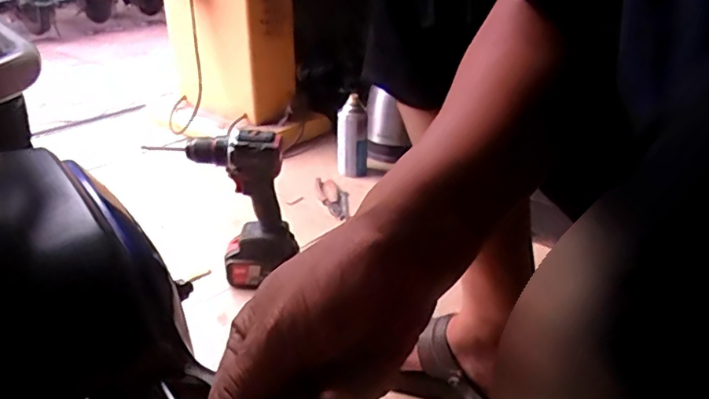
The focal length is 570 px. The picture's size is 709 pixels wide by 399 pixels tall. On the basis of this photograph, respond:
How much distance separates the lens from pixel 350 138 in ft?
4.046

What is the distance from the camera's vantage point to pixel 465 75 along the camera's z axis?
38.9 cm

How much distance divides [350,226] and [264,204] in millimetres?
566

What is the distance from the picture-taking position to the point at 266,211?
85.6cm

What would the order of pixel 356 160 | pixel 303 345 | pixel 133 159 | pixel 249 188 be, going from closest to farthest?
pixel 303 345
pixel 249 188
pixel 356 160
pixel 133 159

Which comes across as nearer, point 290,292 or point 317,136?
point 290,292

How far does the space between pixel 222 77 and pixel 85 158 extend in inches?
15.44

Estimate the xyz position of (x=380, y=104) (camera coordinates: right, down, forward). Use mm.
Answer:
(61, -220, 1322)

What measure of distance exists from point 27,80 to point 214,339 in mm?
531

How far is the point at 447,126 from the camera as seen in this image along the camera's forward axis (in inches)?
13.70

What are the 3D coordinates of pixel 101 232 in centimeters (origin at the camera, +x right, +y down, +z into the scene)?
(-16.3, 2.1, 36.9)

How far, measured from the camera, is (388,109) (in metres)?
1.323

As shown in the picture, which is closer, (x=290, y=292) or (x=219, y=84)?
(x=290, y=292)

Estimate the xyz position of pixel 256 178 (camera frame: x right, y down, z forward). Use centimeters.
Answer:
(-14.0, -3.0, 81.9)

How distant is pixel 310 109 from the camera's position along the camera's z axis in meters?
1.462

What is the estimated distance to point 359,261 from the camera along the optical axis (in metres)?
0.281

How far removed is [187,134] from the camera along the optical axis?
1449 millimetres

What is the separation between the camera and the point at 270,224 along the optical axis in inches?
34.57

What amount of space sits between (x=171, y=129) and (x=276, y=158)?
743 mm

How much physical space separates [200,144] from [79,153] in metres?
0.686

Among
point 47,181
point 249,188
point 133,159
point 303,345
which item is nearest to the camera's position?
point 303,345

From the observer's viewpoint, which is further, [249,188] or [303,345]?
[249,188]

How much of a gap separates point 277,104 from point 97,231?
1055 mm
